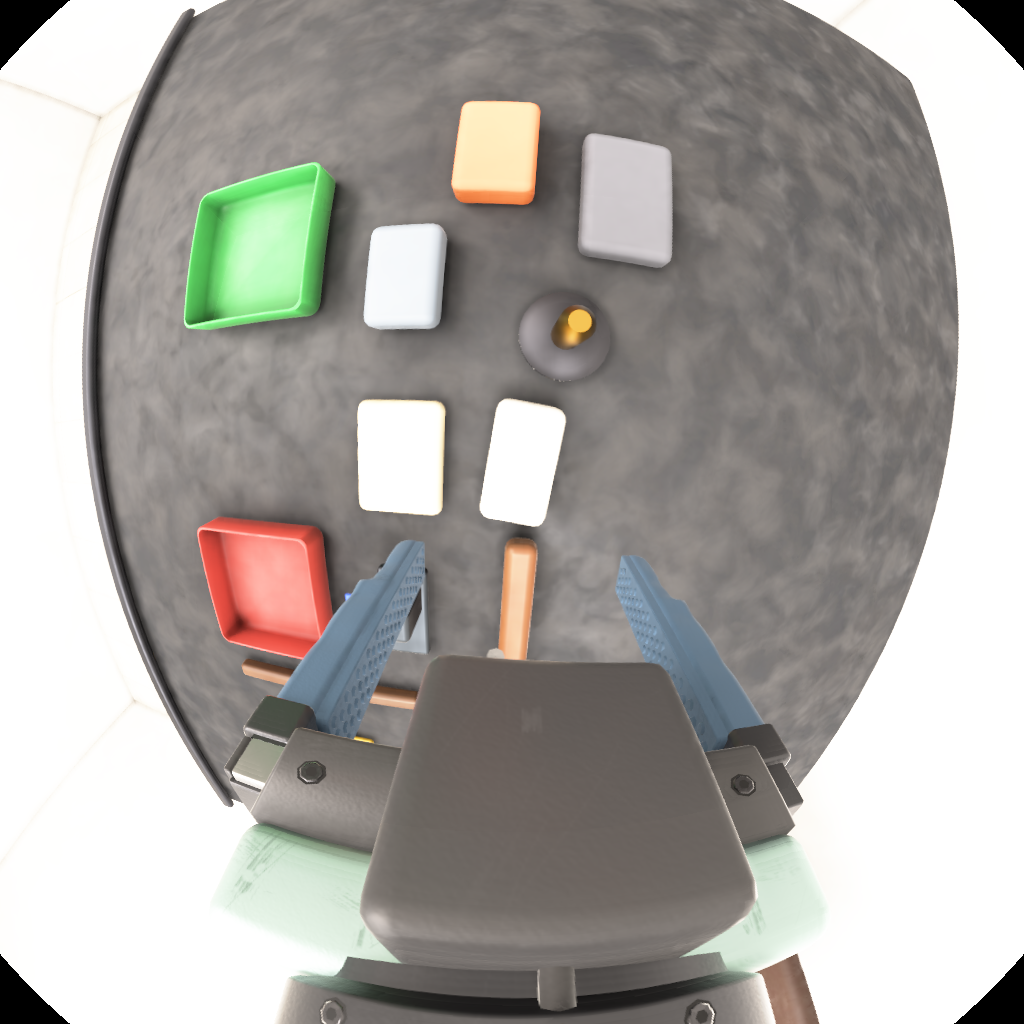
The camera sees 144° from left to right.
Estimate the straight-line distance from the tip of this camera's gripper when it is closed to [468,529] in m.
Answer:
0.17

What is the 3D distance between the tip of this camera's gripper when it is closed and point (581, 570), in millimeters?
188

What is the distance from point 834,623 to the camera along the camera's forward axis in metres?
0.36

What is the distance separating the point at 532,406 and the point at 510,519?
0.277 ft

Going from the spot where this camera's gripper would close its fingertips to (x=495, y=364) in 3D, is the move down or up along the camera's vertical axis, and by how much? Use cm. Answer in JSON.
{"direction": "up", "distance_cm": 13.4}

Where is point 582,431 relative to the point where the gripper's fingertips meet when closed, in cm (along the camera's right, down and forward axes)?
(5.0, -8.5, 14.1)

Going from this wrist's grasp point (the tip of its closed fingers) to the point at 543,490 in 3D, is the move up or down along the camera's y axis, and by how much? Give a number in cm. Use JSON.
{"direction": "up", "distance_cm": 3.8}

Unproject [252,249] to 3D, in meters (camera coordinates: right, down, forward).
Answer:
(-0.228, -0.231, 0.255)

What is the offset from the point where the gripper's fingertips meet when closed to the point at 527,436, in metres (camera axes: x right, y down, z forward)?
(0.007, -0.076, 0.115)

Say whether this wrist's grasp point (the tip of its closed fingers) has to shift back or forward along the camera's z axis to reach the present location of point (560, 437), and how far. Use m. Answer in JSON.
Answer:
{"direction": "forward", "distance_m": 0.118}

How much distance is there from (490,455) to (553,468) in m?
0.05

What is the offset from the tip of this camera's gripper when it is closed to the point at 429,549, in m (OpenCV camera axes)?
(-0.074, 0.009, 0.174)

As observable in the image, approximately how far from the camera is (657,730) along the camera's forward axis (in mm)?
37

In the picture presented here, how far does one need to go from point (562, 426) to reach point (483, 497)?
0.254 feet

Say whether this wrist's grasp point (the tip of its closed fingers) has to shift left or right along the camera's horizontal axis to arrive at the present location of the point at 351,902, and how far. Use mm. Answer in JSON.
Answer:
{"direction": "left", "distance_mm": 23}

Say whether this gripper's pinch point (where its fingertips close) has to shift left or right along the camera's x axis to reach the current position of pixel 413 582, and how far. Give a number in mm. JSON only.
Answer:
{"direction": "left", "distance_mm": 40}

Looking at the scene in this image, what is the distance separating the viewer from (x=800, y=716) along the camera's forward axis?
0.41 m

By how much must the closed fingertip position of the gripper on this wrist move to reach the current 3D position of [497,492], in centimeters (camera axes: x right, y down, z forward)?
(-1.5, -3.7, 12.8)

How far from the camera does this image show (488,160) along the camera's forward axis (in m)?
0.21

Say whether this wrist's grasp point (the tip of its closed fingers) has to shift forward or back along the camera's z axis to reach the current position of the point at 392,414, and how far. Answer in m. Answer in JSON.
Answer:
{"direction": "forward", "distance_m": 0.124}
